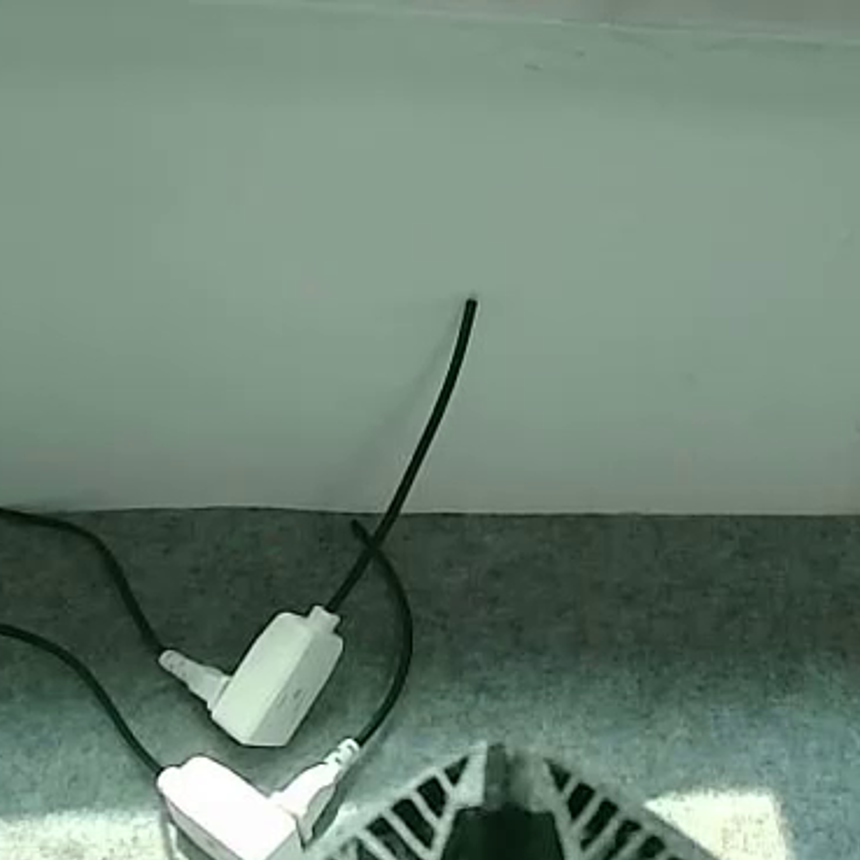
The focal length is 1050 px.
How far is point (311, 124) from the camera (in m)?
0.342
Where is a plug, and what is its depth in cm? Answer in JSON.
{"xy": [259, 705], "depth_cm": 39.1}
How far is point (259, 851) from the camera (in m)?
0.359
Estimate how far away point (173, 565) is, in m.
0.460
